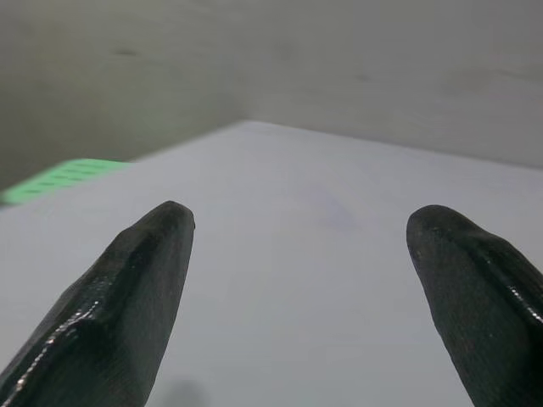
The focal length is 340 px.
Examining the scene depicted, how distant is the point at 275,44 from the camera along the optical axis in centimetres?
78.2

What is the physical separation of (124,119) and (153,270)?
0.96 m

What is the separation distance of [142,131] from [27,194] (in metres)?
0.32

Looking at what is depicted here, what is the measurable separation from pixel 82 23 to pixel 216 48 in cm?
36.6

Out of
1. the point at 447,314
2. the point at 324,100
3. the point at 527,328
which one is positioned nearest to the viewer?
the point at 527,328

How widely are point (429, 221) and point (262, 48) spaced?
77.8cm

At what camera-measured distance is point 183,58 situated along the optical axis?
0.81 metres

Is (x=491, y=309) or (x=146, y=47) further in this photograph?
(x=146, y=47)

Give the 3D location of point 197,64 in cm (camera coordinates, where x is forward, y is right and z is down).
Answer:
(80.5, -17.4, -31.5)

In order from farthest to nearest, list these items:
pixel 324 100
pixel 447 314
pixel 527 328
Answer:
pixel 324 100
pixel 447 314
pixel 527 328

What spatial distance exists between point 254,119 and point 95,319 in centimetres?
79.3

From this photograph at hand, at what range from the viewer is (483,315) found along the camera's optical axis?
0.222 ft

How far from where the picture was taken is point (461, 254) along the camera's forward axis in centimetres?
7.4

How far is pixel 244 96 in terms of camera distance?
809 millimetres

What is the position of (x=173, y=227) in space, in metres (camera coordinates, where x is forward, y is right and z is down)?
(0.084, -0.024, 0.007)

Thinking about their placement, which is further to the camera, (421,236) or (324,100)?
(324,100)

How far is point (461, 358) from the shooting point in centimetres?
7.6

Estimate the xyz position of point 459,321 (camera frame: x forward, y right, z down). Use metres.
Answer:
(0.076, 0.042, 0.027)

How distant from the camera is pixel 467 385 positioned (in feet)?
0.24

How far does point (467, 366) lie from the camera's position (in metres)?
0.07

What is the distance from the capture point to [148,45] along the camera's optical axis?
2.689ft

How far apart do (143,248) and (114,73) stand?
0.95 metres

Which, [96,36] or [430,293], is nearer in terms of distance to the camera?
[430,293]
